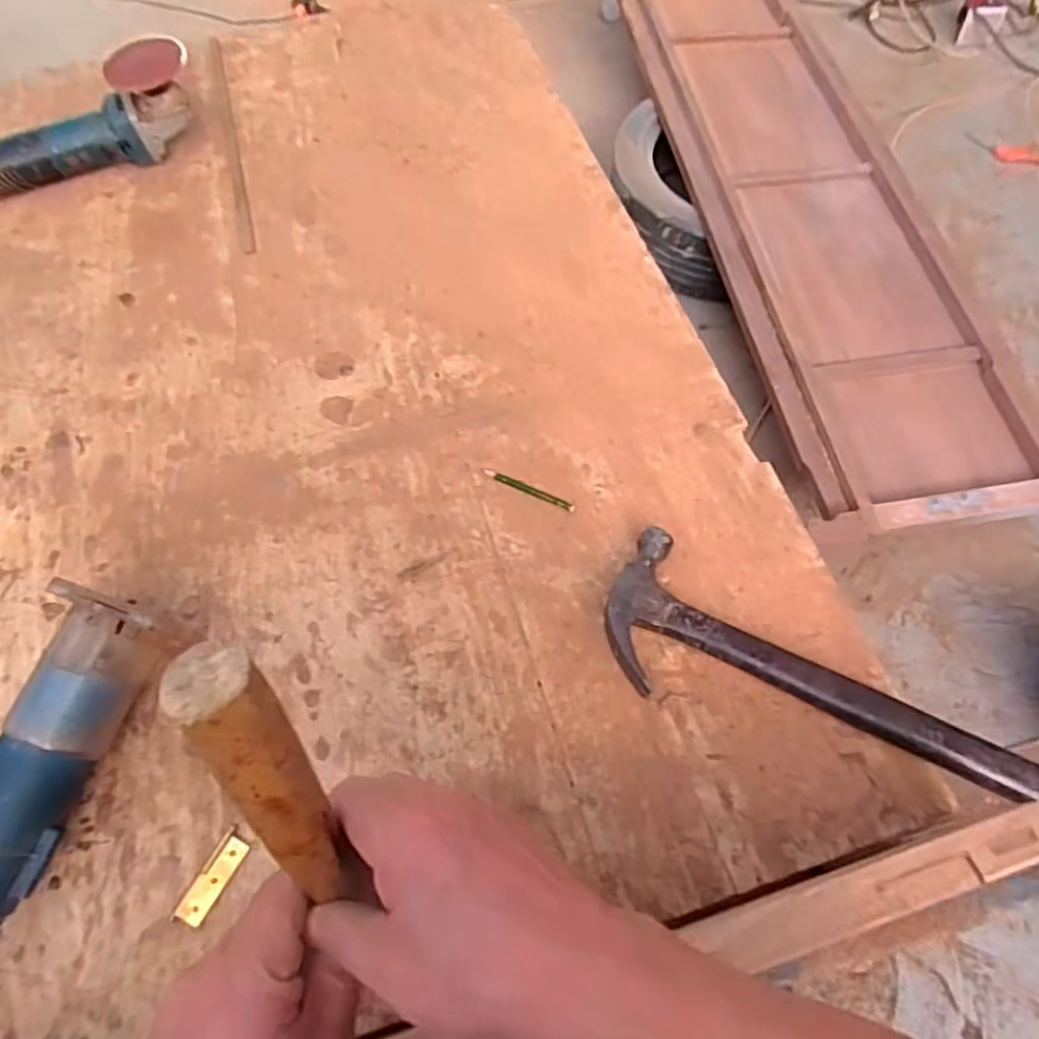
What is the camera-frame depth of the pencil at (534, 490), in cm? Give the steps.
Edges: (484, 470), (574, 509)
True size across the view: about 9.1 cm
Size in the image = sqrt((574 - 484)^2 + (509 - 470)^2) = 98 px
Focal length: about 670 px
Distance = focal length * true size / size in the image = 670 * 9.1 / 98 = 62.2 cm
